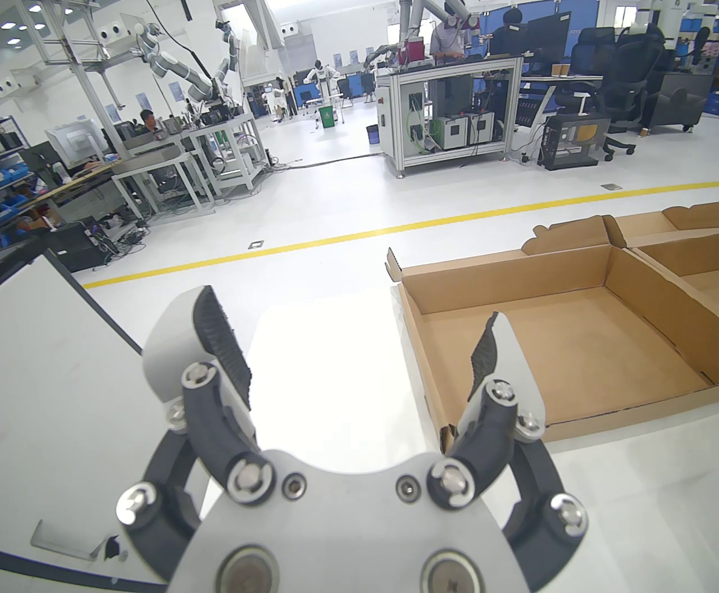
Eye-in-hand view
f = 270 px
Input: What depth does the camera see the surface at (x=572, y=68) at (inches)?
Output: 122.1in.
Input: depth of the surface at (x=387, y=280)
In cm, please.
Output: 162.5cm.
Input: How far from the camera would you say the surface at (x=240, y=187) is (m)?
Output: 3.611m.
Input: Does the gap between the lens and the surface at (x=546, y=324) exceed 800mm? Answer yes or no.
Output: No.
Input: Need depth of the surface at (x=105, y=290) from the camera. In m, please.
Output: 2.087m.
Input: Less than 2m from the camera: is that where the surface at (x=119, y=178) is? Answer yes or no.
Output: No.
